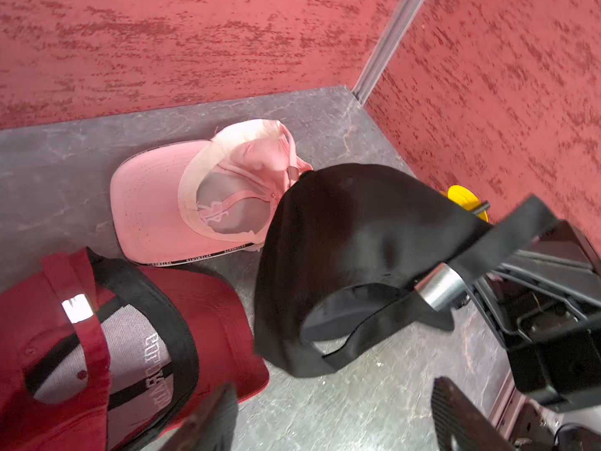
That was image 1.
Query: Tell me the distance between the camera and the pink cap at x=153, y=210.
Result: approx. 404 mm
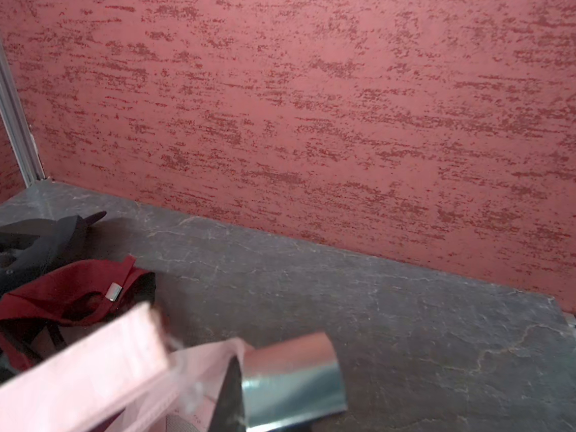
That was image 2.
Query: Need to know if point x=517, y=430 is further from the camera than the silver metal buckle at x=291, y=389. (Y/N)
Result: Y
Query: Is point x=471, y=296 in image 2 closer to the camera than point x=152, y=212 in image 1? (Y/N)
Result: N
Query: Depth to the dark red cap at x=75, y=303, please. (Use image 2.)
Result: approx. 477 mm
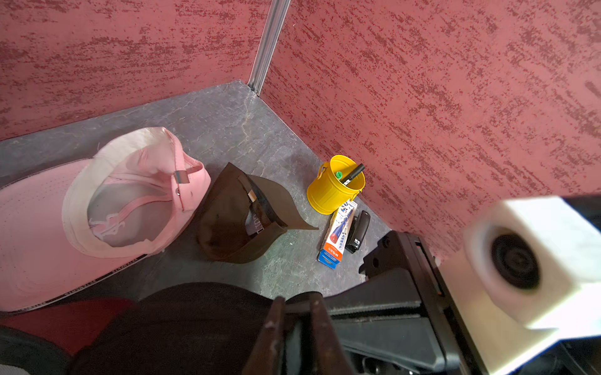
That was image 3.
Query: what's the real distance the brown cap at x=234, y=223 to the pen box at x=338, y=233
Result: approx. 246 mm
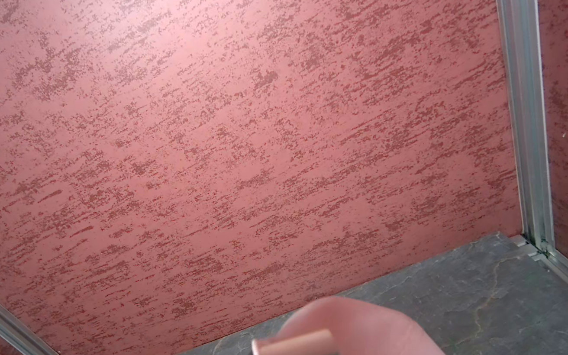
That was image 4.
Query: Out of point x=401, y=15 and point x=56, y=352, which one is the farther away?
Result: point x=56, y=352
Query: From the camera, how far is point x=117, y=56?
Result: approx. 467 mm
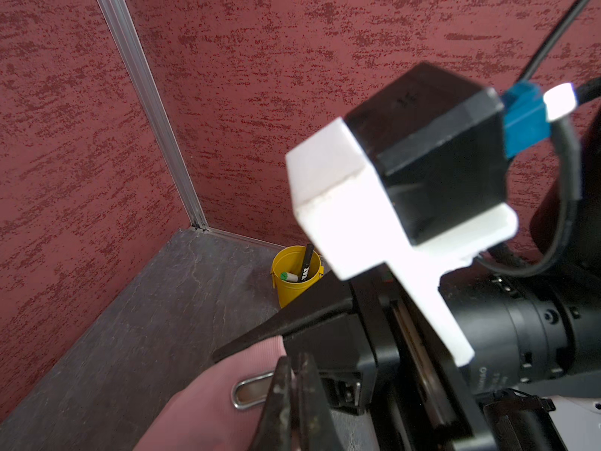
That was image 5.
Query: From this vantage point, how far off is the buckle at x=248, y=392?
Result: approx. 104 mm
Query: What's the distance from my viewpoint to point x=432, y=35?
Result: approx. 357 mm
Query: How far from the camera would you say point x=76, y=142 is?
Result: approx. 465 mm
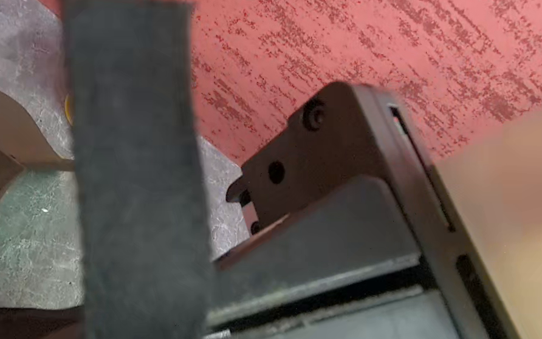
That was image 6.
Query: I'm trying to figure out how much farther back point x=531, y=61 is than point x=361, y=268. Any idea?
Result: approx. 503 mm
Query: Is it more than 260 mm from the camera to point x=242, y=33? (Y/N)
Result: Y
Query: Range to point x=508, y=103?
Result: approx. 632 mm
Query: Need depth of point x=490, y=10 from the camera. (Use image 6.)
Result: approx. 573 mm
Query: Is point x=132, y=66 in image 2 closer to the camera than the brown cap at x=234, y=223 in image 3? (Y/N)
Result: N
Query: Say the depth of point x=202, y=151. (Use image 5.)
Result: approx. 643 mm
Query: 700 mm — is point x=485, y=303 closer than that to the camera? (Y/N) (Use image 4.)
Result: Y
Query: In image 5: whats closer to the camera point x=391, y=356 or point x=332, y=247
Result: point x=332, y=247
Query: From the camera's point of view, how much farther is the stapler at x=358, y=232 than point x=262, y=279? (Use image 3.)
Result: approx. 117 mm
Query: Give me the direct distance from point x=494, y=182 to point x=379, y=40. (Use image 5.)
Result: approx. 415 mm
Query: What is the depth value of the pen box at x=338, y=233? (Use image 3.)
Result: approx. 506 mm
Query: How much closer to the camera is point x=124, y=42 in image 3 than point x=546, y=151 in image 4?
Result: 153 mm
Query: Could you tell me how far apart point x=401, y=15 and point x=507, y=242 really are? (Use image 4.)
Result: approx. 449 mm
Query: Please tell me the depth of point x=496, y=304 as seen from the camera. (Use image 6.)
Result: approx. 116 mm
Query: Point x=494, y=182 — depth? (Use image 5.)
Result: approx. 57 mm
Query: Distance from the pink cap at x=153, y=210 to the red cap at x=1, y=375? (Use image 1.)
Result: approx. 208 mm
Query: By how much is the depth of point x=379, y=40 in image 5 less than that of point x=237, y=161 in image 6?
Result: 341 mm
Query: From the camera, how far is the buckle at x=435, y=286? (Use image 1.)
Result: approx. 137 mm
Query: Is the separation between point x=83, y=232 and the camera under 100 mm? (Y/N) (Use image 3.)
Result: N
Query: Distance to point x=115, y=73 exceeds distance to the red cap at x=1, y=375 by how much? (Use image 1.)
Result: approx. 191 mm
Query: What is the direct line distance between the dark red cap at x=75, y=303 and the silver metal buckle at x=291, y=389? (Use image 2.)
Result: approx. 513 mm
